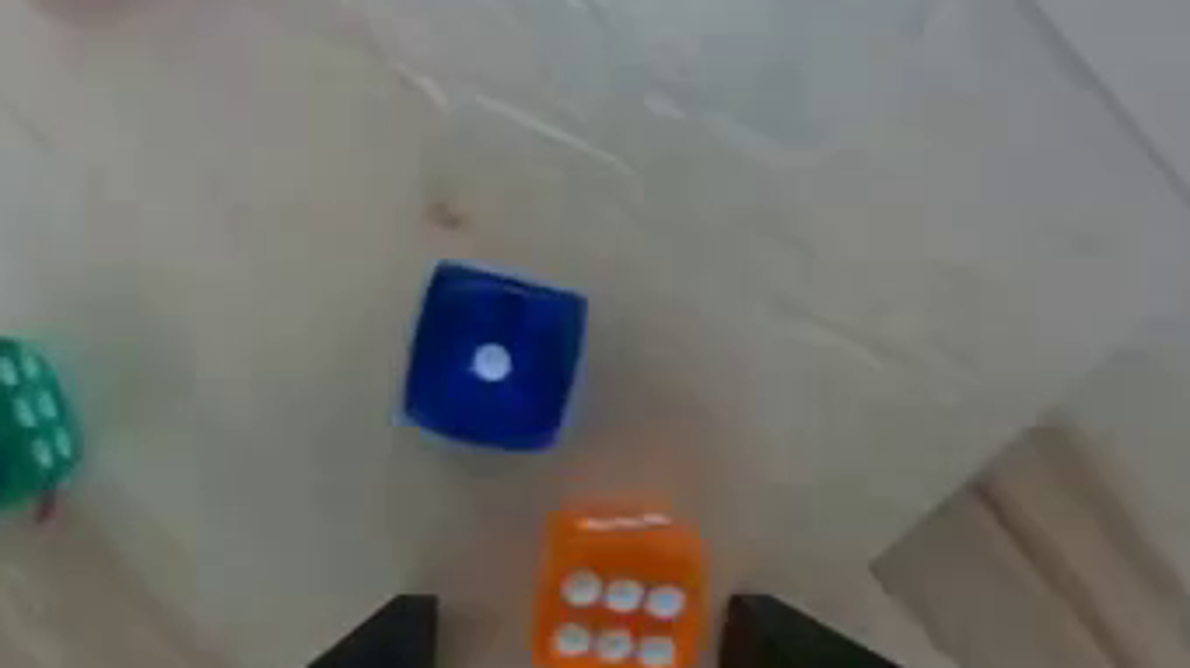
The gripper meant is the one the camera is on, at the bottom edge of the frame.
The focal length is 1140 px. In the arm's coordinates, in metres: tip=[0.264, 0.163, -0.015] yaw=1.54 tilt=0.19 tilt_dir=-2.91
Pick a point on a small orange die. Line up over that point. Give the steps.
Small orange die: at (621, 596)
Spot straight below the gripper: (587, 636)
Error right in the image ≈ 0.002 m
Error up in the image ≈ 0.008 m
Image right, in the arm's axes = (cos(yaw), sin(yaw)) = (cos(1.54), sin(1.54)) = (0.031, 1.000)
Image up, in the arm's axes = (-sin(yaw), cos(yaw)) = (-1.000, 0.031)
Move = error right * image right + error up * image up = 0.002 * (0.031, 1.000) + 0.008 * (-1.000, 0.031) = (-0.008, 0.002) m
New position = tip + move = (0.264, 0.163) + (-0.008, 0.002) = (0.256, 0.165) m
Length of the move = sqrt((-0.008)^2 + 0.002^2) = 0.008 m
Lined up already (within 0.02 m)? 0.008 < 0.02, so yes
